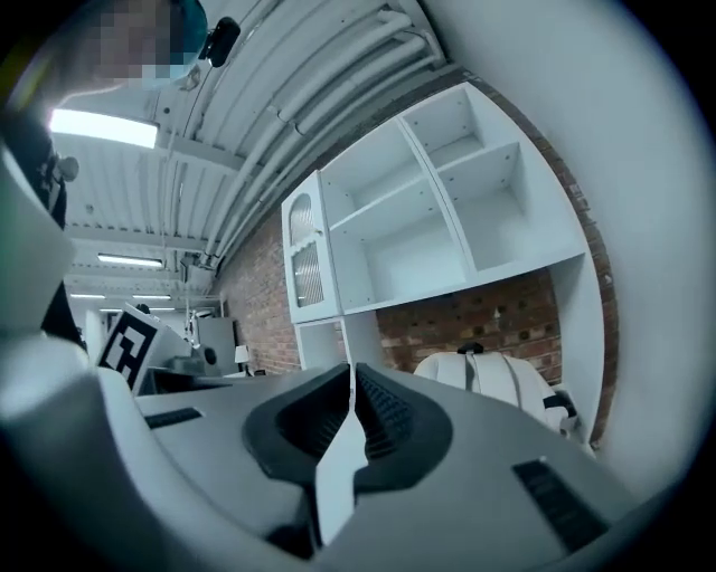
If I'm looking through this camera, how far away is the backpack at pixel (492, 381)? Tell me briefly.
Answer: The backpack at pixel (492, 381) is at a depth of 26.7 cm.
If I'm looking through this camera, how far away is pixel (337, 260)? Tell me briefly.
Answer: Pixel (337, 260) is at a depth of 62.0 cm.
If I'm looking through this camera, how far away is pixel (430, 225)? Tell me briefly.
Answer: Pixel (430, 225) is at a depth of 63.2 cm.
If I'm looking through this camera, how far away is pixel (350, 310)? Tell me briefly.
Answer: Pixel (350, 310) is at a depth of 55.4 cm.
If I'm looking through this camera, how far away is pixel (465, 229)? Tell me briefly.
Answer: Pixel (465, 229) is at a depth of 55.2 cm.
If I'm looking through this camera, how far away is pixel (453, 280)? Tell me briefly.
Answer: Pixel (453, 280) is at a depth of 57.7 cm.
